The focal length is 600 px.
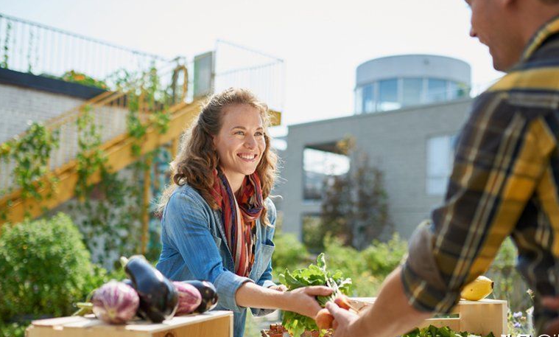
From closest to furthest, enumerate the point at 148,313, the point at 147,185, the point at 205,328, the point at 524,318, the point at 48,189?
the point at 148,313 → the point at 205,328 → the point at 524,318 → the point at 48,189 → the point at 147,185

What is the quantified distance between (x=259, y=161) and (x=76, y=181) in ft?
26.0

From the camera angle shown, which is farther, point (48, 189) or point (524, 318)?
point (48, 189)

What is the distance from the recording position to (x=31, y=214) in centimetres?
960

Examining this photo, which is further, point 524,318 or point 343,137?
point 343,137

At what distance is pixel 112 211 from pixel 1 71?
313 cm

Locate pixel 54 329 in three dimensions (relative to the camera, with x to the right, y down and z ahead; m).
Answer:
(-0.65, 0.46, 1.72)

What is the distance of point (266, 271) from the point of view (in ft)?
10.8

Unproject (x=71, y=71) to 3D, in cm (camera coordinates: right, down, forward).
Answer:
(-405, -188, 1162)

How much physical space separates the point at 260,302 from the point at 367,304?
0.48m

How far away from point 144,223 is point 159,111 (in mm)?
2218

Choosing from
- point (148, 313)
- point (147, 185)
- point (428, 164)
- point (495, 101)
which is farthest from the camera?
point (428, 164)

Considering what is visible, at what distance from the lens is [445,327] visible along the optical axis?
8.99ft

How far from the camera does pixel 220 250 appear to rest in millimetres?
2884

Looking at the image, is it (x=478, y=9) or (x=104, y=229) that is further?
(x=104, y=229)

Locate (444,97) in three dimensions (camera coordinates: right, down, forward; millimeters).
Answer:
(6226, -2669, 22484)

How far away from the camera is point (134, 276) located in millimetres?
1847

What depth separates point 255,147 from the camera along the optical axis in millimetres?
3043

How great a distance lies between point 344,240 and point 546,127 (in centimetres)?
2055

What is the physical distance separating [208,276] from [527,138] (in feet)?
5.39

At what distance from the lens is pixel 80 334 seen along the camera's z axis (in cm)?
170

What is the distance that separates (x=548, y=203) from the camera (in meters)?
1.29

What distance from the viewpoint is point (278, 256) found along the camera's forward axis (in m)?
14.9
